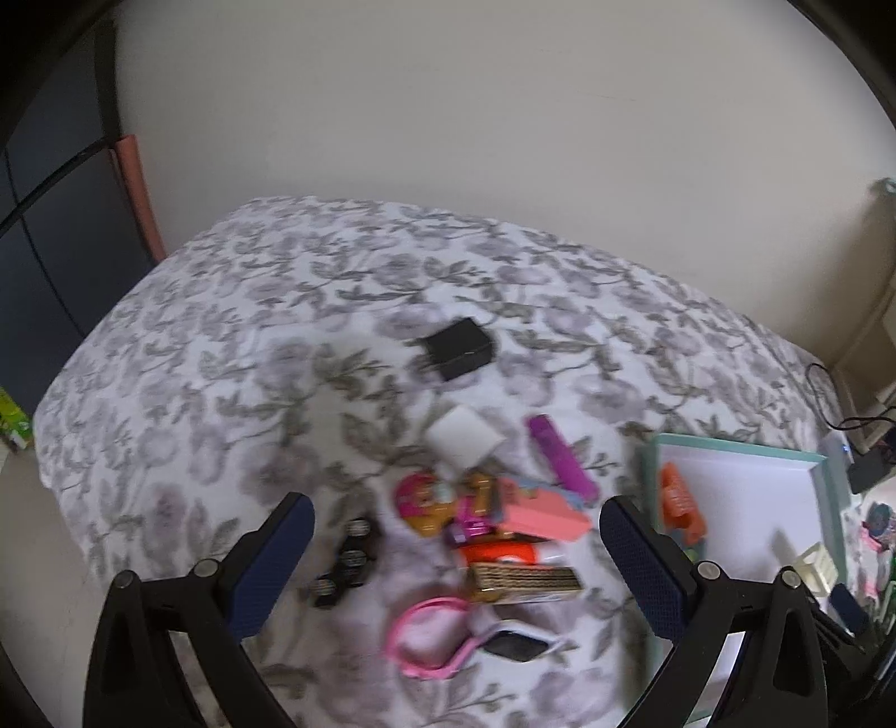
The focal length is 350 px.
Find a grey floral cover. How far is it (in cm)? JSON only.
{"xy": [224, 336], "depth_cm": 33.0}
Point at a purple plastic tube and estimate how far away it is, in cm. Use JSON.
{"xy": [560, 460], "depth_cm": 25.0}
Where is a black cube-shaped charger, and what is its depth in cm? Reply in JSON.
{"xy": [460, 350], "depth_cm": 29.0}
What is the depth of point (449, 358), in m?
0.285
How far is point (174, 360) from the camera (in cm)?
30.9
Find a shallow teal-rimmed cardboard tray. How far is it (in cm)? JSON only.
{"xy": [745, 448], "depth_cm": 23.5}
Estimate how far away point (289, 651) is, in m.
0.162
